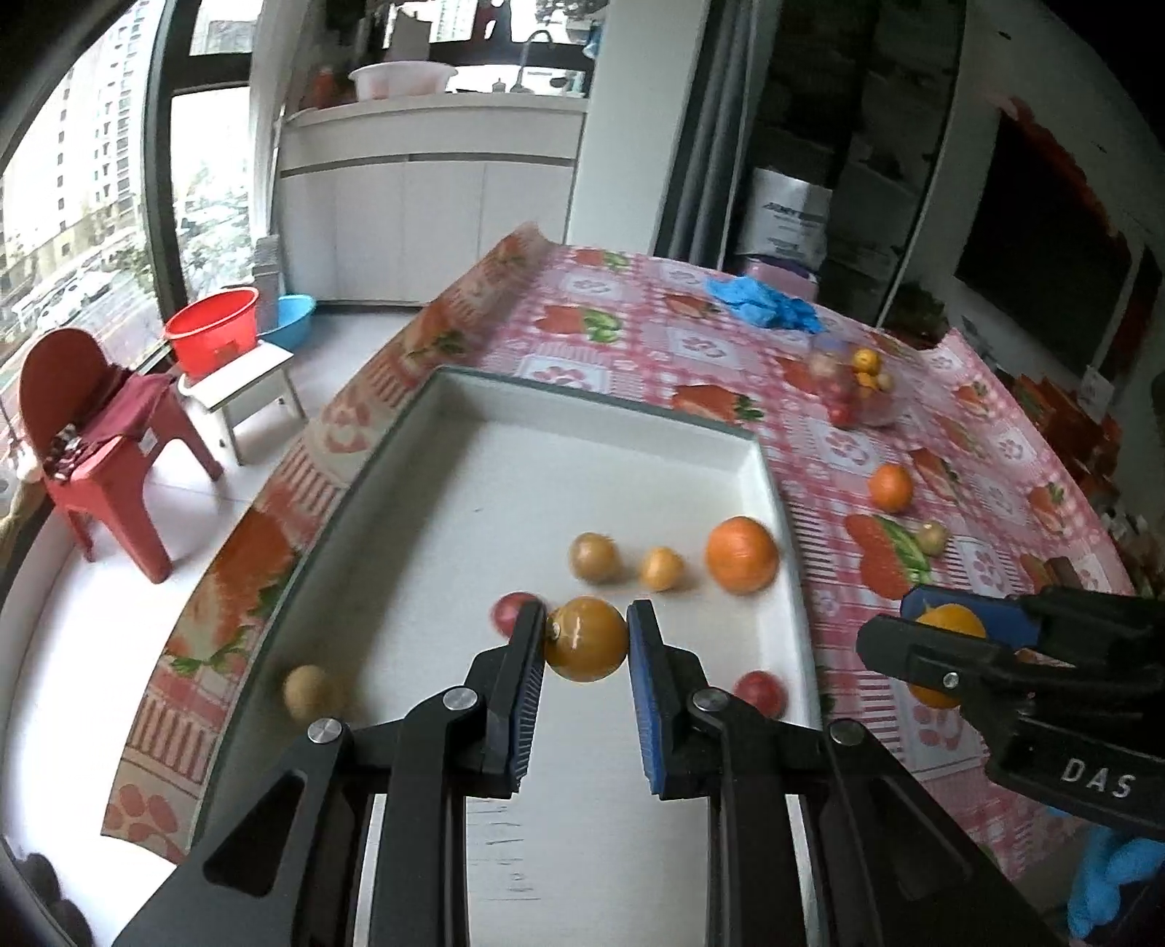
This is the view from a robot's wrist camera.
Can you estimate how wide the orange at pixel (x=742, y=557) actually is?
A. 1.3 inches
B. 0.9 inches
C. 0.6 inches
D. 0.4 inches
A
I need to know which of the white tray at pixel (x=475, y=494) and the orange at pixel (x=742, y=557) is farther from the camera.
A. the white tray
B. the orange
A
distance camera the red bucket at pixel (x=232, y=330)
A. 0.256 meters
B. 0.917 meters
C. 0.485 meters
B
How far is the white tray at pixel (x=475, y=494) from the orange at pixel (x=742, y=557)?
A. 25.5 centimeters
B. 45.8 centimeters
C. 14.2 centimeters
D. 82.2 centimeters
C
